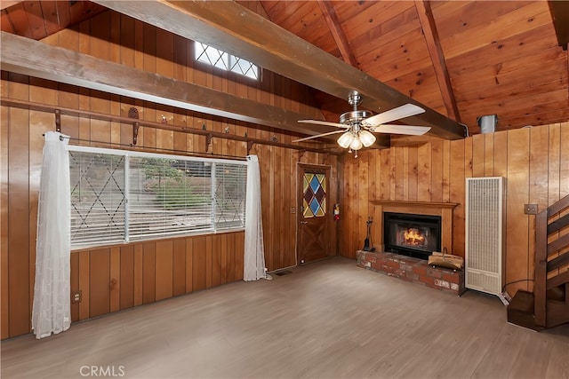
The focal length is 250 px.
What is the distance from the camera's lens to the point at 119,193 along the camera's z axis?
10.5 feet

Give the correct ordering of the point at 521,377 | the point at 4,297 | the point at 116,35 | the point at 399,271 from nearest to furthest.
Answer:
1. the point at 521,377
2. the point at 4,297
3. the point at 116,35
4. the point at 399,271

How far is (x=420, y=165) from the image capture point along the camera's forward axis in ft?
15.1

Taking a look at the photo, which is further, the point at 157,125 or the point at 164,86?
the point at 157,125

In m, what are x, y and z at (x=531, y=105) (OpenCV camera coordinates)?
(3.40, -1.17, 3.43)

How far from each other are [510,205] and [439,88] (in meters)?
1.99

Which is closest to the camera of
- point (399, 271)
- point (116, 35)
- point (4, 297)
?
point (4, 297)

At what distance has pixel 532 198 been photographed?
3438 millimetres

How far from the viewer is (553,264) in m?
2.83

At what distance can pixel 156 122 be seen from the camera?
339 centimetres

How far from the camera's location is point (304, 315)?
310cm

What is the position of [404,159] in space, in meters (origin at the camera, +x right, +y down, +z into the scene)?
(2.33, -0.59, 4.85)

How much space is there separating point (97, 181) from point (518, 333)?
5127 millimetres

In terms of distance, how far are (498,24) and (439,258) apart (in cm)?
319

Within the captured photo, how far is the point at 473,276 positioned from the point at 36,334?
18.1 feet

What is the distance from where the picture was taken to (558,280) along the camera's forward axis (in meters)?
2.73

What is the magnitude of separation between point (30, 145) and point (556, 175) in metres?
6.31

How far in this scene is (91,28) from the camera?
2.96 meters

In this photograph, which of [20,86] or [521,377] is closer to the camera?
[521,377]

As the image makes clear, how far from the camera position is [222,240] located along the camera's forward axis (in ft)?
13.5

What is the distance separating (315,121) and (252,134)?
6.26 feet

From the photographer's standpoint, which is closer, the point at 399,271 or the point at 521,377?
the point at 521,377

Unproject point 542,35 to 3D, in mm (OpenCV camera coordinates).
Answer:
(2848, -1696, 2742)
